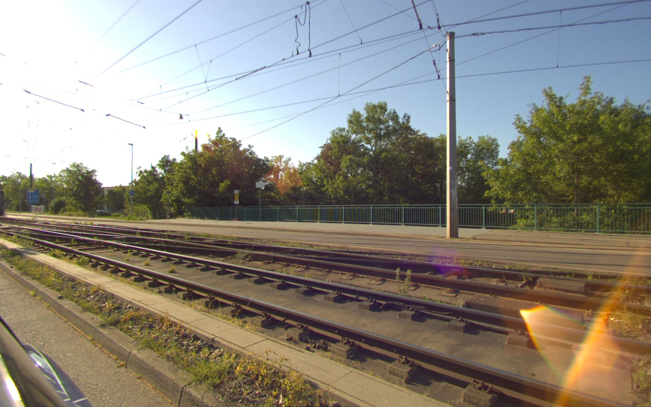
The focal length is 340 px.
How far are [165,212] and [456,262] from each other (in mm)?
44782

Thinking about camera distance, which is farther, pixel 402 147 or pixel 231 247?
pixel 402 147

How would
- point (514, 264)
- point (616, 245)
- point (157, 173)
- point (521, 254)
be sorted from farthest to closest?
1. point (157, 173)
2. point (616, 245)
3. point (521, 254)
4. point (514, 264)

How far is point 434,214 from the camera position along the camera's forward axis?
38.7 m

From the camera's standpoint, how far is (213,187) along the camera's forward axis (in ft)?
121

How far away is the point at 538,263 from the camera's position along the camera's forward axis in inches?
298

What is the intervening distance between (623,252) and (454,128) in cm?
711

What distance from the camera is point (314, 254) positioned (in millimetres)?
9971

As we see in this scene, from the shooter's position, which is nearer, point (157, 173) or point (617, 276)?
point (617, 276)

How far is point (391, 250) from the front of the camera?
972 cm

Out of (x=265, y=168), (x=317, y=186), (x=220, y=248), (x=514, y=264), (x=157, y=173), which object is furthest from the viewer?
(x=157, y=173)

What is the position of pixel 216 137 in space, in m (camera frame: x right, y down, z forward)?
(-12.90, -7.75, 41.80)

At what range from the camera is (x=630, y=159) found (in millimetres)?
14597

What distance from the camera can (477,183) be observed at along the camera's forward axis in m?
42.9

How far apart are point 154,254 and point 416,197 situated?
1368 inches

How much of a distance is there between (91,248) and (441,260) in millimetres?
10986

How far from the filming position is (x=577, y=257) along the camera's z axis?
27.8ft

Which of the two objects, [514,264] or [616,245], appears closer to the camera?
[514,264]

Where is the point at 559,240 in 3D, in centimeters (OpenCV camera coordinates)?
(934, 144, 1321)

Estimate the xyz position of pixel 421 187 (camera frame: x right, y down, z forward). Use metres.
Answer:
(12.00, -1.70, 40.25)

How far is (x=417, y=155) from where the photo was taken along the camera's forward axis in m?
44.1

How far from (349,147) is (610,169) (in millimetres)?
30092

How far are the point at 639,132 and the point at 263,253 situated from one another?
1583cm
